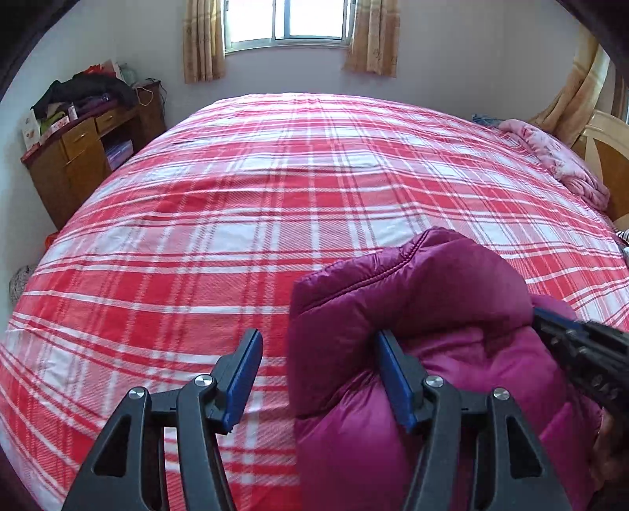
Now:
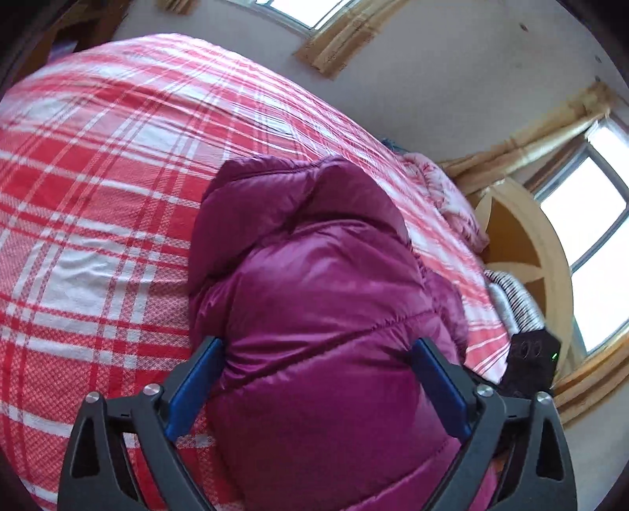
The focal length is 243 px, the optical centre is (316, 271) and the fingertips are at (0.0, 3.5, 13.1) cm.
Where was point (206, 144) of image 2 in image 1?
[288, 222]
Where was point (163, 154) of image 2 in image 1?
[245, 256]
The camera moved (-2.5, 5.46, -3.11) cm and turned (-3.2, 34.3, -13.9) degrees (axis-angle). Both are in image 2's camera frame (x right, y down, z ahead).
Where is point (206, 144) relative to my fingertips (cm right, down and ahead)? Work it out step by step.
Same point in image 1: (288, 222)
Lens distortion: too large to triangulate
Estimated depth ≈ 21.9 cm
Right of the camera ≈ -12.1 cm
Down from the camera ≈ -14.0 cm
From the fingertips = (right, down, depth) − fingertips = (-12.1, -14.0, 21.9) − (0.0, 3.5, 13.1) = (-12.1, -17.5, 8.8) cm
Between the fingers? no
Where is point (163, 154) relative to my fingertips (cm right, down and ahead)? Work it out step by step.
Same point in image 1: (245, 256)
Lens distortion: too large to triangulate
Estimated depth ≈ 17.2 cm
Right of the camera ≈ -14.2 cm
Down from the camera ≈ -10.8 cm
From the fingertips = (right, down, depth) − fingertips = (-14.2, -10.8, 17.2) − (0.0, 3.5, 13.1) = (-14.2, -14.3, 4.1) cm
Between the fingers? no
